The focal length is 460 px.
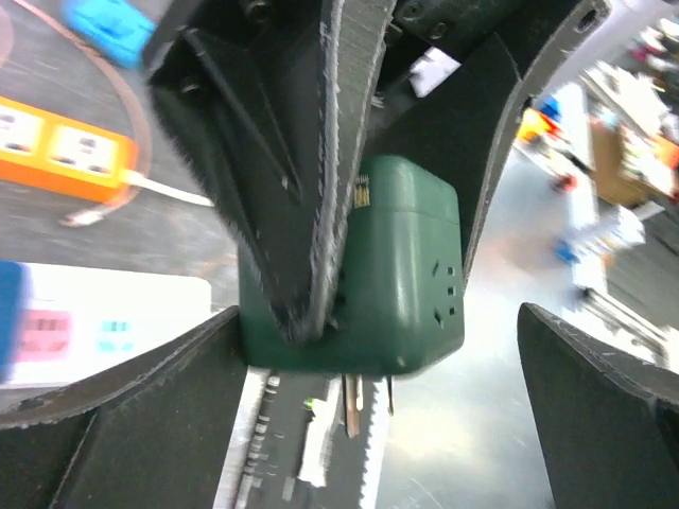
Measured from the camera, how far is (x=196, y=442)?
0.109 metres

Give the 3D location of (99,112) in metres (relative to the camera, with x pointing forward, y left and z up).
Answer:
(0.418, 0.205, 0.122)

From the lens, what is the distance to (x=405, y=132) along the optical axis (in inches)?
6.89

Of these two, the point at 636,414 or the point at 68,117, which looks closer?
the point at 636,414

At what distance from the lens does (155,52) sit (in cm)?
11.9

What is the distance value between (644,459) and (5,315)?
0.961 feet

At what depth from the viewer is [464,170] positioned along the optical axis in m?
0.157

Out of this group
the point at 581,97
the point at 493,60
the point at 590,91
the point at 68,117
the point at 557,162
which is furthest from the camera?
the point at 590,91

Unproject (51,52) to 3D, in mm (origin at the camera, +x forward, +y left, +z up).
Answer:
(415, 242, 172)

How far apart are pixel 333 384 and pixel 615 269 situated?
276.8cm

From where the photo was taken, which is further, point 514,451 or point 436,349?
point 514,451

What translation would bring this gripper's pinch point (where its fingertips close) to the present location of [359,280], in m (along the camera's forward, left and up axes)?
(-0.035, 0.009, 0.013)

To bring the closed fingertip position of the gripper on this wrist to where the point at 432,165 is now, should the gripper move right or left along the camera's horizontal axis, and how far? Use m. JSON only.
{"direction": "right", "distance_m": 0.020}

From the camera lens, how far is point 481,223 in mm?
158

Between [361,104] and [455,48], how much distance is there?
77 millimetres

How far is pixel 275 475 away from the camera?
391 millimetres

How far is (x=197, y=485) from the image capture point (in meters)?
0.109

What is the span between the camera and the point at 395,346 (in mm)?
111

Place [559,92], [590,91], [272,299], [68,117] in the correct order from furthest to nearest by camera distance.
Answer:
[590,91] > [559,92] > [68,117] > [272,299]

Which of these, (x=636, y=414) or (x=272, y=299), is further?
(x=272, y=299)

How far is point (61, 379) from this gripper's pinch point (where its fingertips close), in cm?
26.0

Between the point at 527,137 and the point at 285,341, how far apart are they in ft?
2.761

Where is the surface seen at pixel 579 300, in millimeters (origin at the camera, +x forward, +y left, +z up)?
(755, -418, -80)

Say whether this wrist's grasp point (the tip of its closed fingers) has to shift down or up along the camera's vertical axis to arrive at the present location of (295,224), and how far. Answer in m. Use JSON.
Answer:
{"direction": "up", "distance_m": 0.026}

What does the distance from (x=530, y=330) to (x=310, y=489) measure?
0.338 meters

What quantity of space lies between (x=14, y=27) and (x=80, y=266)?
0.211 metres

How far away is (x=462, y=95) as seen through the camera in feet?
0.517
